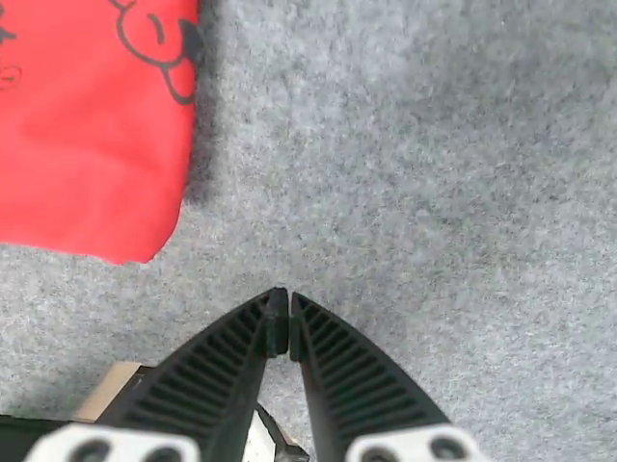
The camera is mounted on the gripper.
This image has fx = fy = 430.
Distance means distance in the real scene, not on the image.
pixel <345, 417> distance from pixel <276, 260>: 15 cm
pixel <16, 277> z distance from camera: 24 cm
depth of pixel <148, 284>: 24 cm
pixel <345, 417> compared to pixel <583, 198>, nearer: pixel <345, 417>
depth reading for pixel <568, 285>: 24 cm
lens-to-pixel <220, 97> distance: 20 cm
